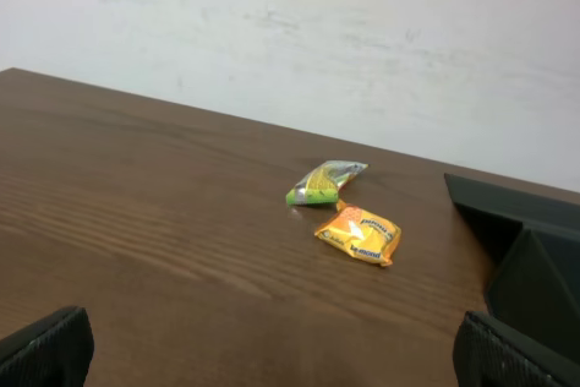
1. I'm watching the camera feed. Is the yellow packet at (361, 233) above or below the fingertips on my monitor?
above
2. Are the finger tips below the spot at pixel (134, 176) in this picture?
yes
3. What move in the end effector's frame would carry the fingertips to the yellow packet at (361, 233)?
86 mm right; 132 mm down; 251 mm forward
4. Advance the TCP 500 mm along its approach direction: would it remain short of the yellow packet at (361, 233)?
no
